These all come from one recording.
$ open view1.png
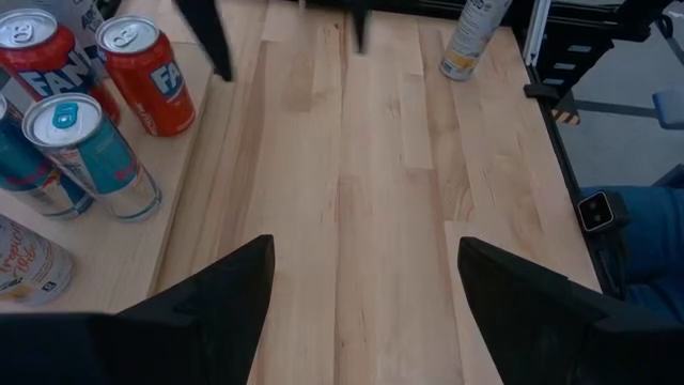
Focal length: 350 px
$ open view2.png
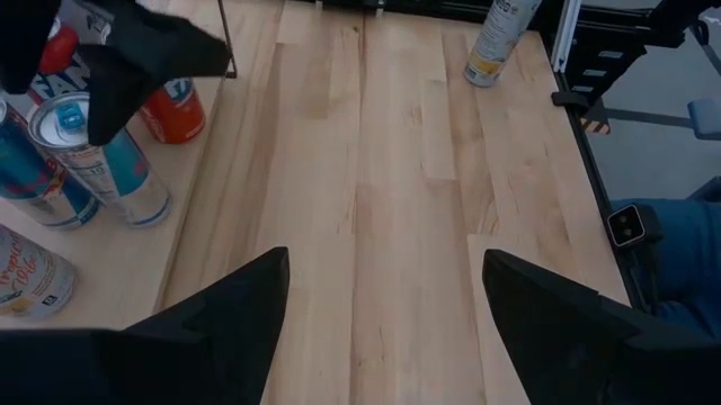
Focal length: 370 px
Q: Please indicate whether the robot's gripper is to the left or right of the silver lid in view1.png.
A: right
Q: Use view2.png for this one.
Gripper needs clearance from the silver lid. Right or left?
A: right
